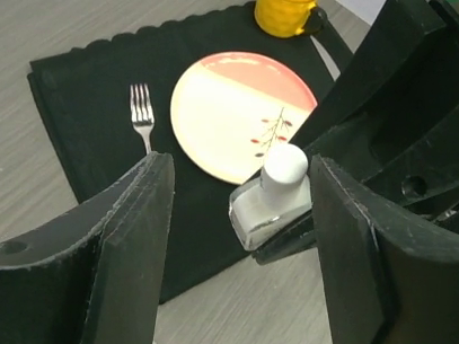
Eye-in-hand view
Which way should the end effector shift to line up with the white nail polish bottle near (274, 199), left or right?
Right
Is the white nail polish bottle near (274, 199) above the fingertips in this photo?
No
